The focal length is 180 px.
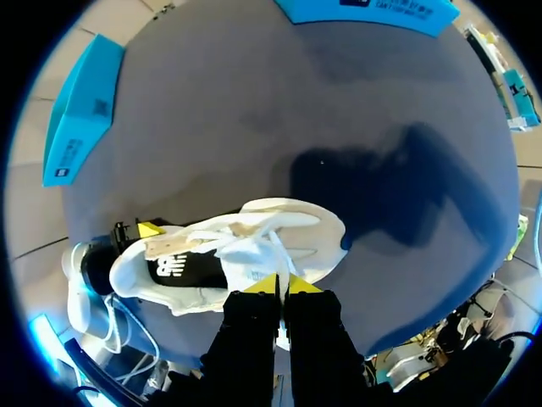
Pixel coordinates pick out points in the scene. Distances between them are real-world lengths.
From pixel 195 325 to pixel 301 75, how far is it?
1.487 ft

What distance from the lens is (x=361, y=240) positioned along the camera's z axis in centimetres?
21.5

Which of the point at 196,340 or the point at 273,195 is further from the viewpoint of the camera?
the point at 196,340

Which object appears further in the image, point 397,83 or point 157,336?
point 157,336

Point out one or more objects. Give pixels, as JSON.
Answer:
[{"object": "white tongue", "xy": [254, 255]}]

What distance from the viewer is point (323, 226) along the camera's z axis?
0.152 meters

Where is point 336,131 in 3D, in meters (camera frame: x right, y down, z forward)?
(0.066, -0.094, 0.198)

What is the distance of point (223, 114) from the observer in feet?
0.669

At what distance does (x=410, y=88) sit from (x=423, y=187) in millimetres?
158

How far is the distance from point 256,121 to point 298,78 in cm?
8.4

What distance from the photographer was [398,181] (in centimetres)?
20.0

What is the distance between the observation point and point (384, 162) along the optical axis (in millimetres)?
198

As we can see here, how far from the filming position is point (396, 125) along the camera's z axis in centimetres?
18.9

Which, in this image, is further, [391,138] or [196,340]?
[196,340]

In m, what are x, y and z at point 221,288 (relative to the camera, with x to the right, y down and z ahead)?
(-0.077, 0.100, 0.197)

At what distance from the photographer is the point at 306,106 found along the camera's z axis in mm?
196

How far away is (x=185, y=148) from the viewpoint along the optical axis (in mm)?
214

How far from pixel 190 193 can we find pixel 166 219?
6.3 centimetres
